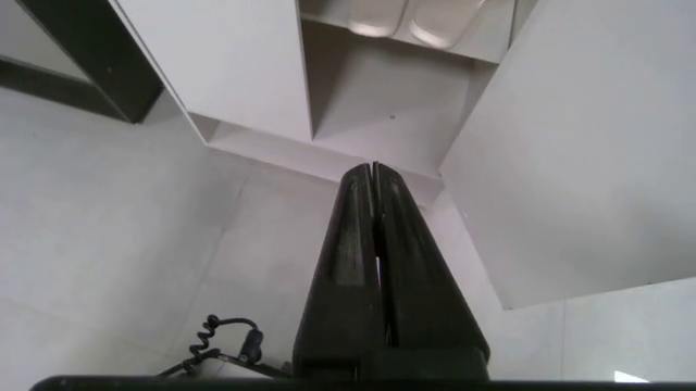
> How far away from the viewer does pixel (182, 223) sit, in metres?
0.917
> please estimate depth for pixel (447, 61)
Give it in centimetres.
86.7
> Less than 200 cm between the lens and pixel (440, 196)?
Yep
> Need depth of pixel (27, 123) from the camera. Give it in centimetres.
101.5
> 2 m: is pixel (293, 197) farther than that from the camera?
Nope
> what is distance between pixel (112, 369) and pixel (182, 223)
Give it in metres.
0.355
